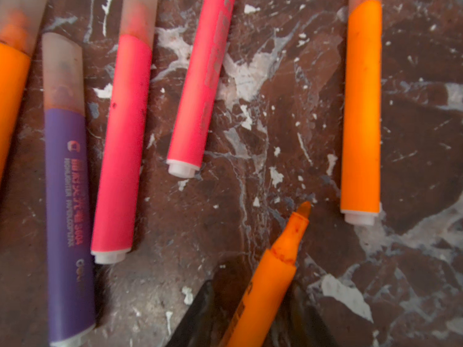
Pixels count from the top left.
What is the distance between the camera and the orange pen seen at x=245, y=335 in inches?

3.3 inches.

How far is the orange pen seen at x=245, y=335 away from the slim purple marker pen seen at x=70, y=272 in inches?

It's about 3.1 inches.

If you measured the pen cap seen at x=62, y=52 with a tape, what would you get along its longest side in inches?

Maybe 1.4 inches.

